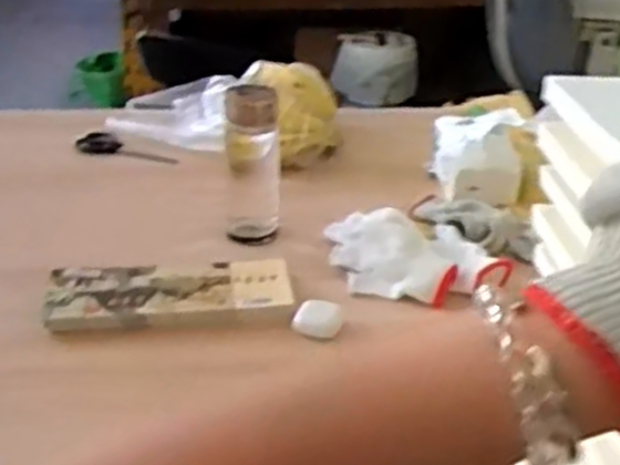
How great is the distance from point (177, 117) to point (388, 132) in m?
0.327

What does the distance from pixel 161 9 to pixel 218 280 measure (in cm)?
192.6

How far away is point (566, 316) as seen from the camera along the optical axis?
0.924ft

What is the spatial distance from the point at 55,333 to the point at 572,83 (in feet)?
1.898

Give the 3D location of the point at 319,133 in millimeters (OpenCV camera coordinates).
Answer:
(14, -143, 1269)

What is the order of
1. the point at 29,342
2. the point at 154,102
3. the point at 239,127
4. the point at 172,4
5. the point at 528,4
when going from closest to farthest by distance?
the point at 29,342
the point at 239,127
the point at 154,102
the point at 528,4
the point at 172,4

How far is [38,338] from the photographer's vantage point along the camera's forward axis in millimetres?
904

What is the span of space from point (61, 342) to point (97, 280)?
0.258ft

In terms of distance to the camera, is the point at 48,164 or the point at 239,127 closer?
the point at 239,127

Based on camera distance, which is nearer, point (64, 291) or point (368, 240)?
point (64, 291)

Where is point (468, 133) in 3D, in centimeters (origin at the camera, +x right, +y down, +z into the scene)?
(21.2, -13.2, 117.4)

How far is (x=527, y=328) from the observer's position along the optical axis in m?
0.285

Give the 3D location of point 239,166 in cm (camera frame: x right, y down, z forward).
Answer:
(-8.3, -7.7, 103.0)

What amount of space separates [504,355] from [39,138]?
1.169 meters

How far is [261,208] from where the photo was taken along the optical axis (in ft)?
3.548

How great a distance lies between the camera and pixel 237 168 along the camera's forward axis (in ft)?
3.403

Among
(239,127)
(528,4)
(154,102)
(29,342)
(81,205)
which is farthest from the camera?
(528,4)

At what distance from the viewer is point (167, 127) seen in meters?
1.367

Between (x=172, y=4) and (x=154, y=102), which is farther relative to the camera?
(x=172, y=4)

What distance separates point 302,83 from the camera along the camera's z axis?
50.54 inches

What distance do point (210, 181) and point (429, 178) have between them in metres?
0.312

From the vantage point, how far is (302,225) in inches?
43.82

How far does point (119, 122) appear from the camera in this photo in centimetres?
138.7
